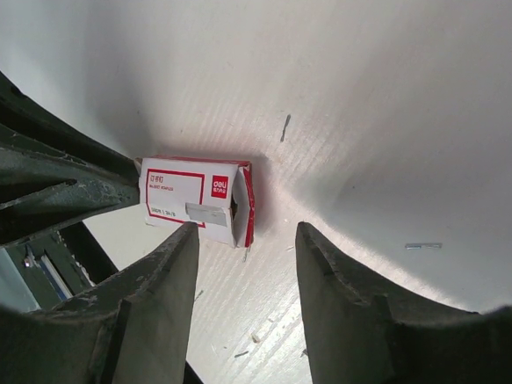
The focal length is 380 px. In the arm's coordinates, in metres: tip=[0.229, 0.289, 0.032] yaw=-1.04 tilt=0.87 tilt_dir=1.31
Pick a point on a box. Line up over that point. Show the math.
Box: pixel (194, 190)
Where the gripper would land: (285, 209)
Gap right in the picture ≈ -0.041 m
Gap up in the picture ≈ 0.005 m
Picture right, in the arm's axes = (cos(yaw), sin(yaw)) = (cos(-1.04), sin(-1.04)) = (0.506, -0.862)
Picture up, in the arm's axes = (-sin(yaw), cos(yaw)) = (0.862, 0.506)
Move = gap right × picture right + gap up × picture up = -0.041 × (0.506, -0.862) + 0.005 × (0.862, 0.506) = (-0.016, 0.038) m
Target = tip + move = (0.229, 0.289) + (-0.016, 0.038) = (0.213, 0.327) m
Length of the move = √((-0.016)² + 0.038²) = 0.041 m
Lined up already (within 0.02 m)? 0.041 ≥ 0.02, so no
